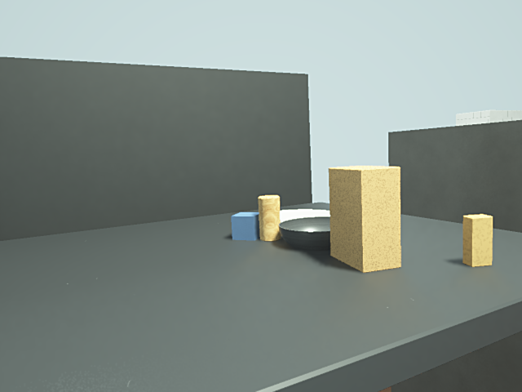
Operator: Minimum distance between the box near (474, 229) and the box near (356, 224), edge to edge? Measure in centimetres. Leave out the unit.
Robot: 6.9
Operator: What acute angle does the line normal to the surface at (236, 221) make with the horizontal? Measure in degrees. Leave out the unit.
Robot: 0
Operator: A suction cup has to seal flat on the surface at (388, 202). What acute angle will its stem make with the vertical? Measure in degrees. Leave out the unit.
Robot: 90
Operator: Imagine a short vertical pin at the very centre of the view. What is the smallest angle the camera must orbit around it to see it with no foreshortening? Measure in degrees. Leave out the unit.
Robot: 6
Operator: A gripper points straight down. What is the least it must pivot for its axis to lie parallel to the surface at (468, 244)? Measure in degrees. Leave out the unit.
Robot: 0
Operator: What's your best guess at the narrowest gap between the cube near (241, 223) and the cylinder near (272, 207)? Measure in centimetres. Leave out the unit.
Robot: 0.5
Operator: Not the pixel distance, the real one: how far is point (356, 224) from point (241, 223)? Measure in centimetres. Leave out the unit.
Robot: 21.5
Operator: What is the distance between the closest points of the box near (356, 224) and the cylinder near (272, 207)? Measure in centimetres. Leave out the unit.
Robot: 11.4
